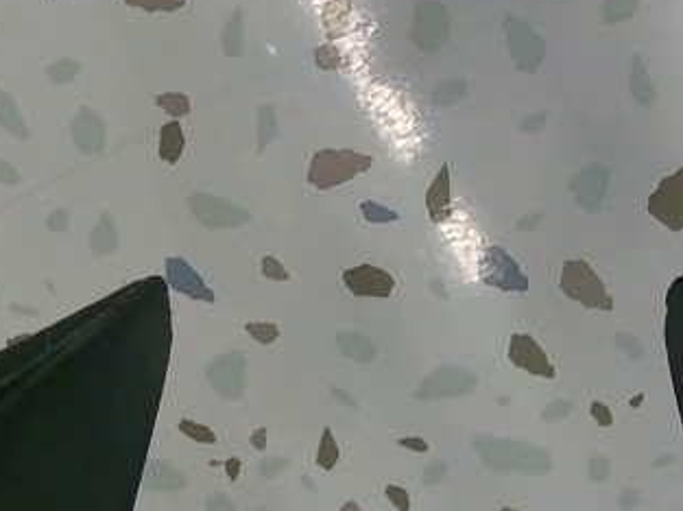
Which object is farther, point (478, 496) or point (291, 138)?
point (478, 496)

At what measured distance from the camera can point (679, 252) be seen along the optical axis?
0.250 metres

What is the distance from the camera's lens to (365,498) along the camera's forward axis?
1.036ft

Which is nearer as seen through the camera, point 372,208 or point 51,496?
point 51,496

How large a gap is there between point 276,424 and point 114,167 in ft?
0.343

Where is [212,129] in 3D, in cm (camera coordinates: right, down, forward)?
(-3.9, -3.8, 26.4)

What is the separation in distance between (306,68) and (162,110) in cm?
4.8

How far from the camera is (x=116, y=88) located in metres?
0.265

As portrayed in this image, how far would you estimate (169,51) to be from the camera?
0.840ft

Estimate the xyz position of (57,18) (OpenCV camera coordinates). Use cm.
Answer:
(-8.4, -7.1, 25.9)

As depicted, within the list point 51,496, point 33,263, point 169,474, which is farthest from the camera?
point 169,474

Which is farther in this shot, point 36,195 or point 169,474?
point 169,474

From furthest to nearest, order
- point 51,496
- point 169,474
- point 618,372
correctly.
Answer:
point 169,474 → point 618,372 → point 51,496

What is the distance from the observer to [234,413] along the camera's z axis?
31.1cm

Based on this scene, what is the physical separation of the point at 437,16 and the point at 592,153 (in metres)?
0.060

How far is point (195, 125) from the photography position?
0.265 m

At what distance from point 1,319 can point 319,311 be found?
115 millimetres

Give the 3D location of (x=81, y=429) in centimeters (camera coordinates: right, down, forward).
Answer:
(-3.3, 2.2, 11.6)

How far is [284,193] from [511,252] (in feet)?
0.237

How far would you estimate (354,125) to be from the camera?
0.254 meters

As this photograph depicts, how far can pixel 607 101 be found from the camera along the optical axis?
23.5 cm

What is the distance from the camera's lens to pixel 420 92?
24.5cm

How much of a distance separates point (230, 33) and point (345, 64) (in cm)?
3.5
